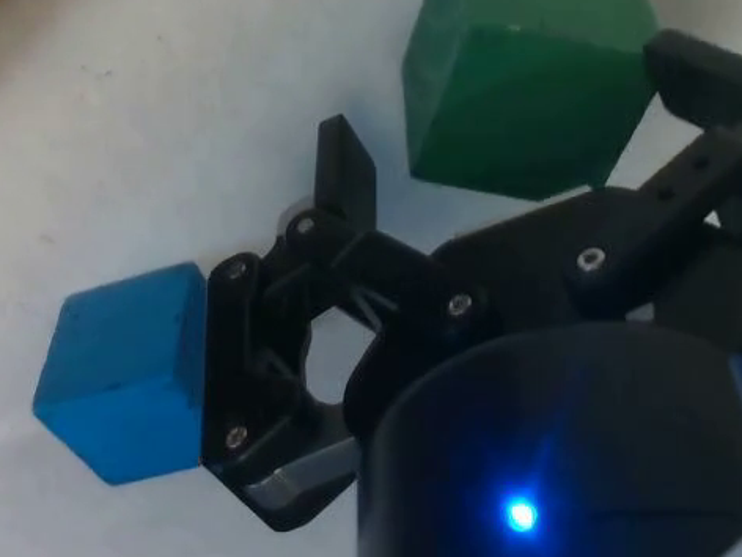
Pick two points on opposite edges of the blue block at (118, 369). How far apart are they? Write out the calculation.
True size ≈ 6.9 cm
Edge pixels: (114, 483), (122, 281)
Size in the image = √((122 − 114)² + (483 − 281)²) = 202 px
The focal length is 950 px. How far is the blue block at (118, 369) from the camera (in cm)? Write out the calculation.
Depth = focal length × true size / size in the image = 950 × 6.9 / 202 = 32.5 cm
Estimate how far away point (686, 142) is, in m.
0.30
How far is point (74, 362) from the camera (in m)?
0.31
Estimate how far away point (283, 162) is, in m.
0.30
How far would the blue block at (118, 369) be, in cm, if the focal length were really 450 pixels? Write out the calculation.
Depth = focal length × true size / size in the image = 450 × 6.9 / 202 = 15.4 cm
